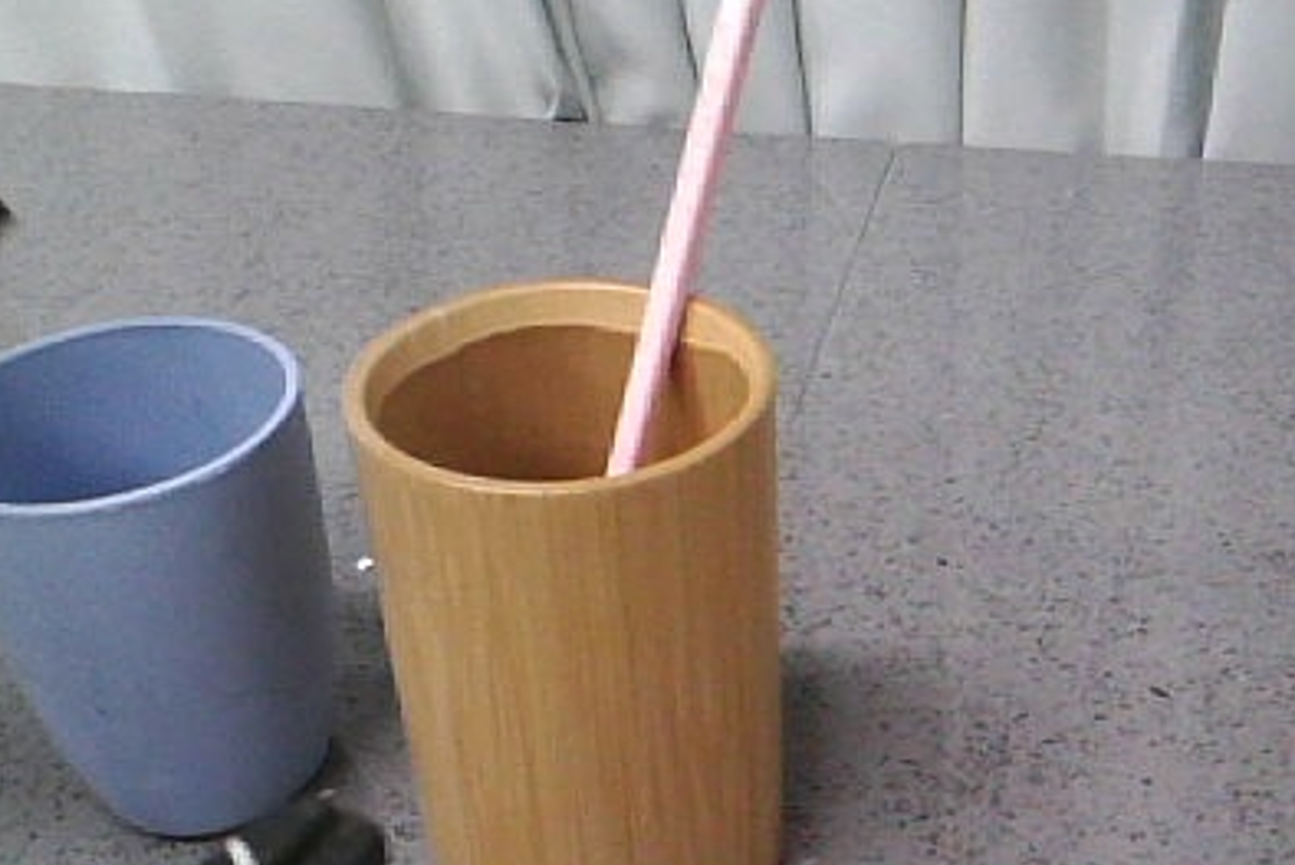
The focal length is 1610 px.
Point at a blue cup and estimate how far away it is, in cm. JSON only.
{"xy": [139, 567], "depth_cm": 33.1}
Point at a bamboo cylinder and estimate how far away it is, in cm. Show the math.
Pixel: (573, 649)
Edges: (390, 636), (777, 629)
Size in pixels = √((777 − 390)² + (636 − 629)²) = 387 px
Real size ≈ 7.7 cm
Depth = focal length × real size / size in pixels = 1610 × 7.7 / 387 = 32.0 cm
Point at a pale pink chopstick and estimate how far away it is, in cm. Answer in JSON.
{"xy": [695, 172], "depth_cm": 32.5}
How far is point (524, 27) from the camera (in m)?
0.74
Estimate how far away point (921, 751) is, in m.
0.41
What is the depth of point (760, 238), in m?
0.66
